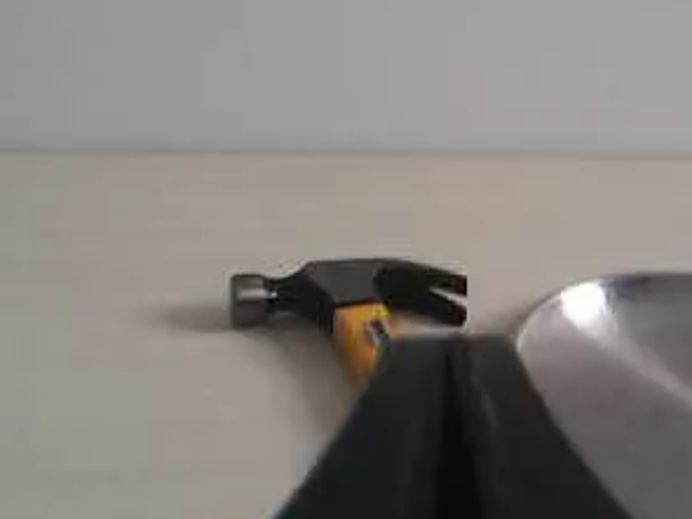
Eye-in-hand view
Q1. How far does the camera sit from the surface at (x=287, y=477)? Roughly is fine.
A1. Somewhere near 461 millimeters.

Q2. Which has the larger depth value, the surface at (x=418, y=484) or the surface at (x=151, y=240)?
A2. The more distant is the surface at (x=151, y=240).

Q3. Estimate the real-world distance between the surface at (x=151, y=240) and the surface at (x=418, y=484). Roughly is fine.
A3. Close to 541 millimeters.

